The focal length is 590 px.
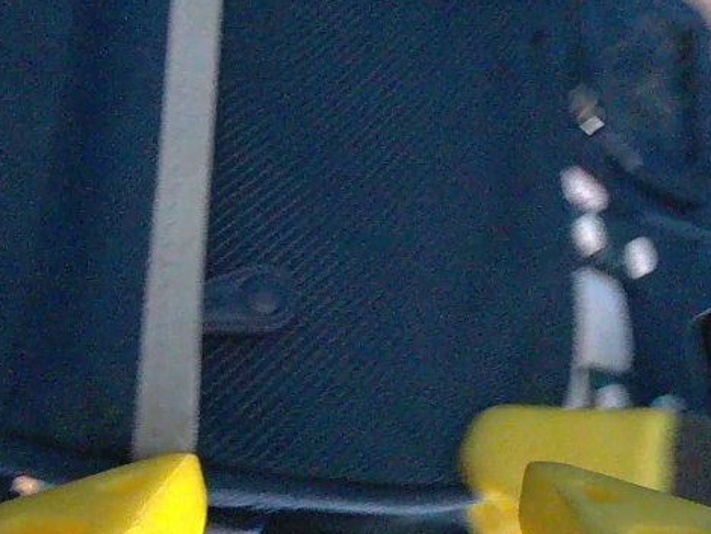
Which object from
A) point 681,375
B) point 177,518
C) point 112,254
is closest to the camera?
point 177,518

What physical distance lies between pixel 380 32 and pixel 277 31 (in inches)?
1.19

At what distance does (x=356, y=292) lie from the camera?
0.426 ft

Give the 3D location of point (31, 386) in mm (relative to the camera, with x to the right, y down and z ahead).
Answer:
(-55, 20, 99)

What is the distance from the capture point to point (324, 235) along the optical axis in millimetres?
130

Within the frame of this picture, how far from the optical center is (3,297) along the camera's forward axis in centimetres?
10.2

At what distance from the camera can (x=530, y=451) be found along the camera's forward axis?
11.8 centimetres

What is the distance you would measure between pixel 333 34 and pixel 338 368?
0.271ft

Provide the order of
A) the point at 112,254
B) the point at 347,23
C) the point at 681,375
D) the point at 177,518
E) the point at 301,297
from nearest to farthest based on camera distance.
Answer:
the point at 177,518, the point at 112,254, the point at 301,297, the point at 347,23, the point at 681,375

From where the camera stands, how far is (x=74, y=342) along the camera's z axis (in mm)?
100

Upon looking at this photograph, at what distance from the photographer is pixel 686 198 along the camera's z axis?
0.769 ft

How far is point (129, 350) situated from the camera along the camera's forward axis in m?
0.098

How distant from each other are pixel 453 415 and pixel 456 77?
0.302 ft

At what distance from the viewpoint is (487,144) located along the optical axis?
0.540ft

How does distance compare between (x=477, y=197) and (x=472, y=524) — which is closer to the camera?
(x=472, y=524)

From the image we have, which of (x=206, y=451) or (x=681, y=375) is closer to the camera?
(x=206, y=451)

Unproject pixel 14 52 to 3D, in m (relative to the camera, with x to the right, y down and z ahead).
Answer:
(-0.066, -0.041, 0.112)

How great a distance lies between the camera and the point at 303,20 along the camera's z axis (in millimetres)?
143

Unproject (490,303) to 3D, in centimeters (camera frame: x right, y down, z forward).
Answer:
(3.4, 0.9, 14.8)

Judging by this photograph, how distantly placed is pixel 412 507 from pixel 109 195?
8.4 cm

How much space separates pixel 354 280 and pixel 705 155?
0.202m

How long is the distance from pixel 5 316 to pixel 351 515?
78mm

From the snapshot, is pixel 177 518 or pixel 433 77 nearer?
pixel 177 518
